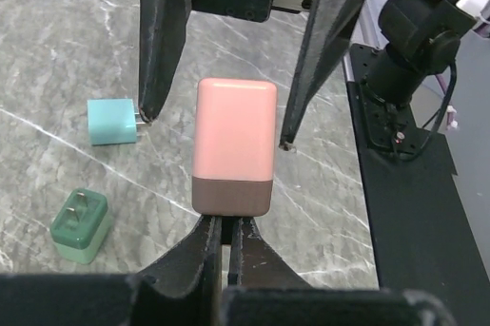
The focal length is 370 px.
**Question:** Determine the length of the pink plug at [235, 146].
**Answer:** Roughly 1.7 inches at its longest.

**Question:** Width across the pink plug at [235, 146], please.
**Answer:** Roughly 1.0 inches.

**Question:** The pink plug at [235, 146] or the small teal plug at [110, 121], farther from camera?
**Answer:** It would be the small teal plug.

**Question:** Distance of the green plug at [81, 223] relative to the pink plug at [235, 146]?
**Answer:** Approximately 7.4 inches.

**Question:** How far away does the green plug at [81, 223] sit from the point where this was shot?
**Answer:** About 10.2 inches from the camera.

